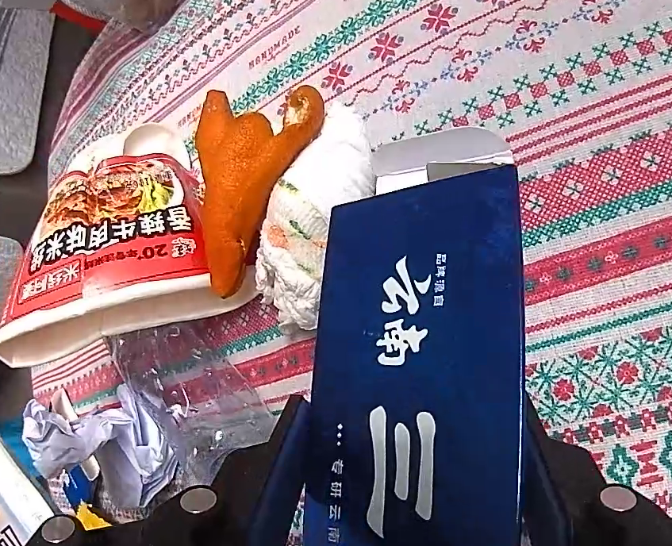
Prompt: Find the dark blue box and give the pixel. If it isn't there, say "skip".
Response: (428, 396)

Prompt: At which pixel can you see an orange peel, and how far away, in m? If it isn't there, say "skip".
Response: (245, 182), 0.189 metres

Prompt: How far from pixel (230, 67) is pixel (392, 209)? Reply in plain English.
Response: 0.214 metres or so.

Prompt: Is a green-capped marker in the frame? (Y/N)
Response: N

